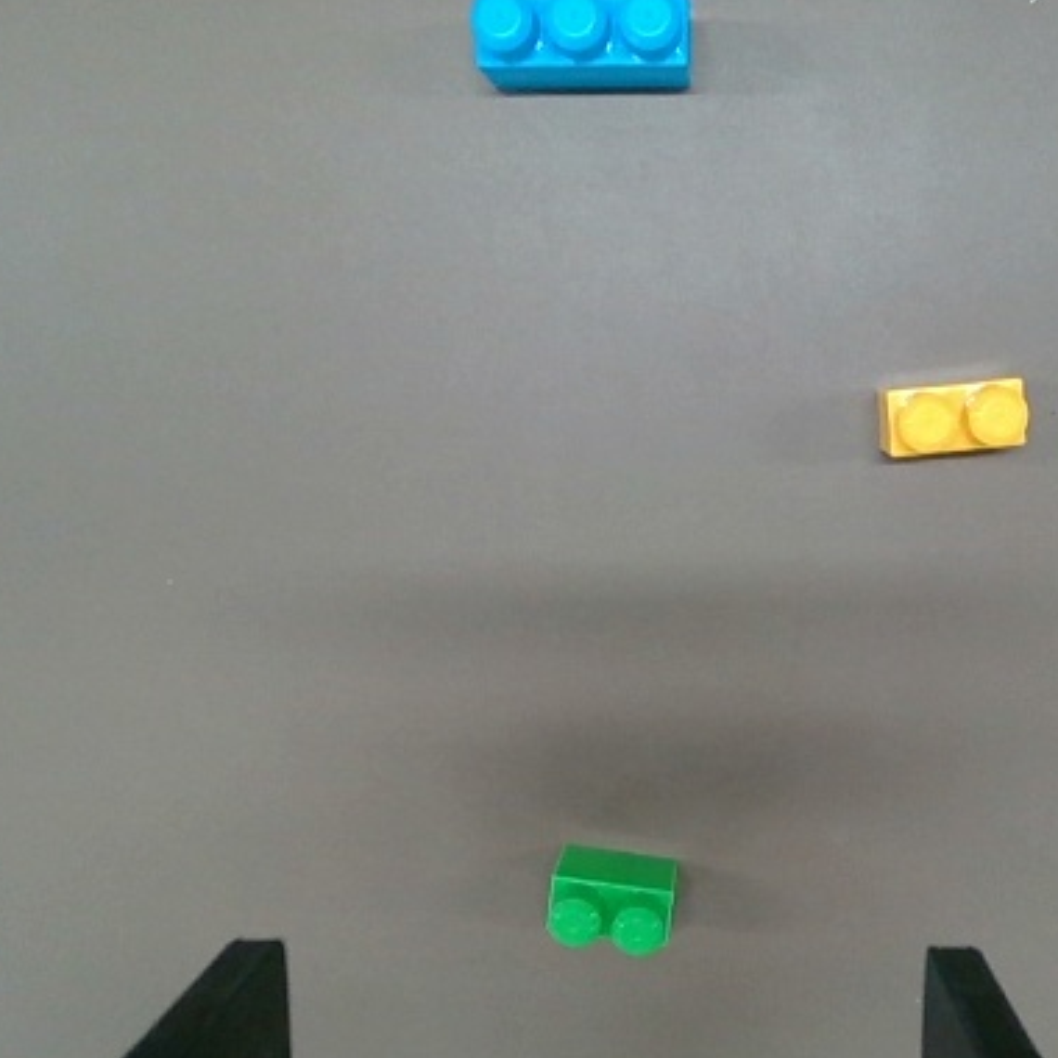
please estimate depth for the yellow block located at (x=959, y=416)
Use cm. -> 48.6 cm.
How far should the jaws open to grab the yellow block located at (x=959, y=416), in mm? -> 31 mm.
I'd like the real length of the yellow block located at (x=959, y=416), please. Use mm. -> 64 mm.
